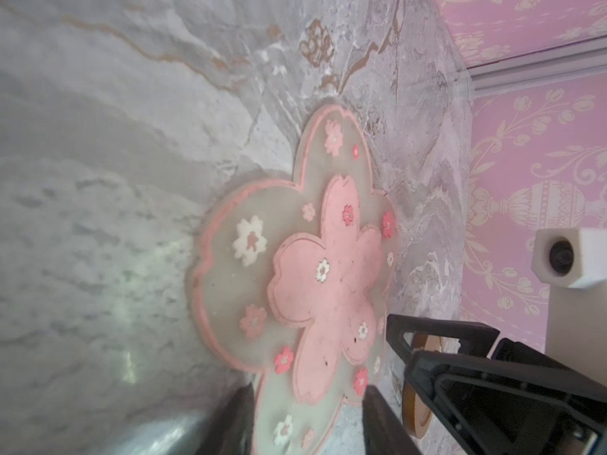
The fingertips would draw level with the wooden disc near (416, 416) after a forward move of 0.100 meters.
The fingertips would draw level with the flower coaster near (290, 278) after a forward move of 0.033 meters.
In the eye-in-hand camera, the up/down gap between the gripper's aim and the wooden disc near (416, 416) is 0.162 meters down.
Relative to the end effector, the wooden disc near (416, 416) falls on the right.
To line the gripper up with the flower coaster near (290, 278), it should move 0.006 meters to the left and 0.025 meters up.
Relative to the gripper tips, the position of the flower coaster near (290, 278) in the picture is higher.
